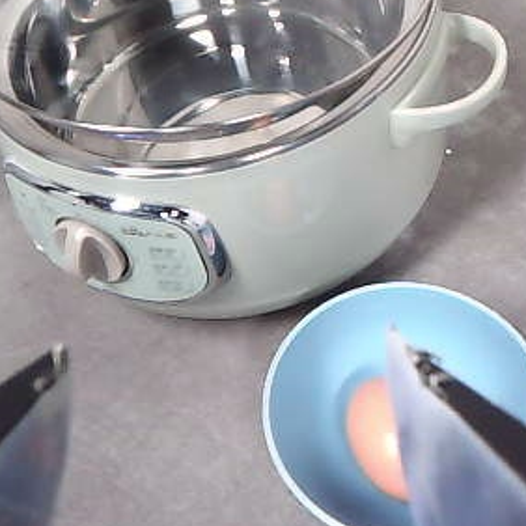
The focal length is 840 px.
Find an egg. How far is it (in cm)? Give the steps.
Position in the image: (375, 439)
Edges: (363, 383), (382, 491)
Apparent size = √((382 - 363)² + (491 - 383)²) = 110 px
Actual size ≈ 4.8 cm
Distance = focal length × actual size / apparent size = 840 × 4.8 / 110 = 36.7 cm
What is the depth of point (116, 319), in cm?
47.2
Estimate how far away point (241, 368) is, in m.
0.441
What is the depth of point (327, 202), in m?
0.379
